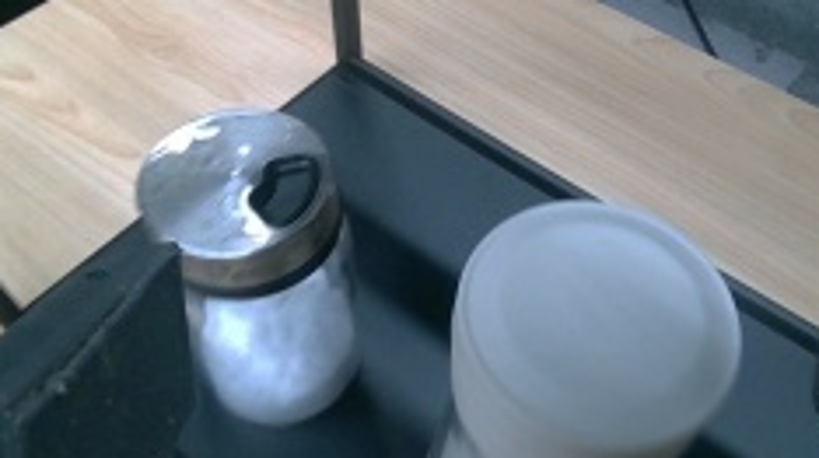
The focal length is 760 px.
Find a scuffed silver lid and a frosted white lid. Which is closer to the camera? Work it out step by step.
Scuffed silver lid: at (236, 187), depth ≈ 20.0 cm
Frosted white lid: at (596, 316), depth ≈ 14.6 cm
Depths: 14.6 < 20.0
Closer: frosted white lid
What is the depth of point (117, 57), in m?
0.397
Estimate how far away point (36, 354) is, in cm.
6.5
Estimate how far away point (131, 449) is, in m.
0.075
